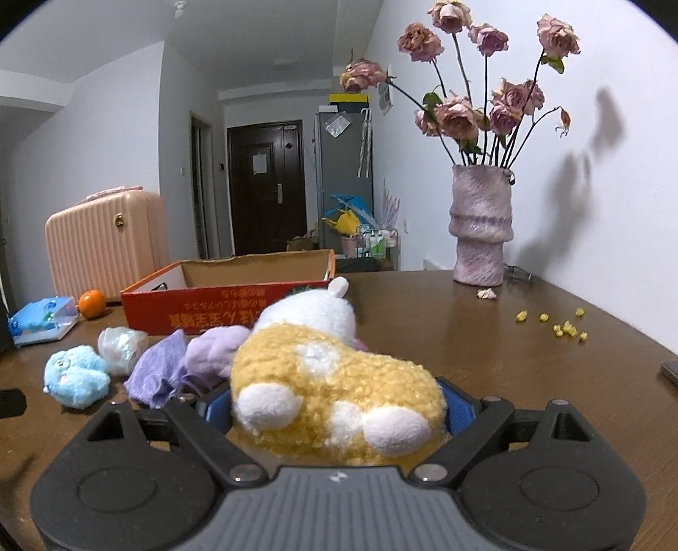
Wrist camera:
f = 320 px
The nearer to the camera, of the yellow-and-white plush near (334, 382) and the table near (466, 339), is the yellow-and-white plush.
In terms of distance to the camera, between pixel (235, 83) and pixel (382, 160) the larger belongs to pixel (235, 83).
The estimated depth of pixel (233, 160) from the camera is 14.1 ft.
Pixel (253, 465) lies at roughly 0.2 ft from the camera.
In this photo, of pixel (443, 498) and pixel (355, 179), the more distant one is pixel (355, 179).
The distance of pixel (253, 465) from the table near (466, 339) is about 1.2 ft.
